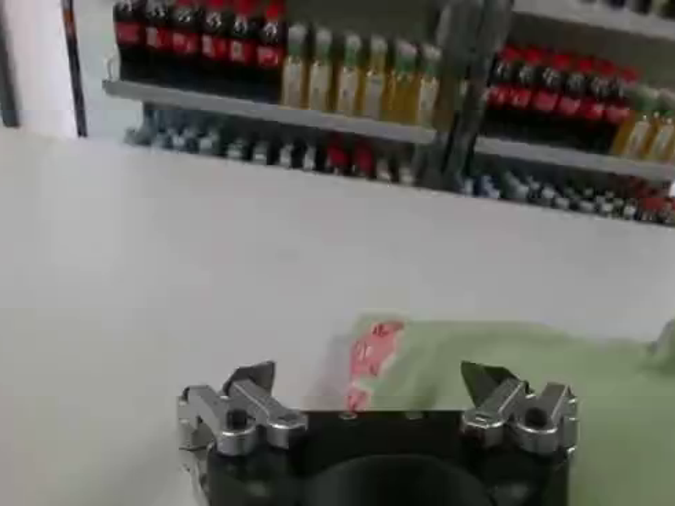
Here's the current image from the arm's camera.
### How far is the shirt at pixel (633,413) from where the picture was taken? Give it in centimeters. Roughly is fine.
Approx. 28 cm

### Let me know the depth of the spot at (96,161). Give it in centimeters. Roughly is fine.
Approx. 51 cm

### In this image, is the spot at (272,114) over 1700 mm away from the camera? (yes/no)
No

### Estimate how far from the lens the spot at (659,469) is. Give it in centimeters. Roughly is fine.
Approx. 25 cm

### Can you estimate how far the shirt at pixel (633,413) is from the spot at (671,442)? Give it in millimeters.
Approx. 24 mm

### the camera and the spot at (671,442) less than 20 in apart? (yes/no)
Yes

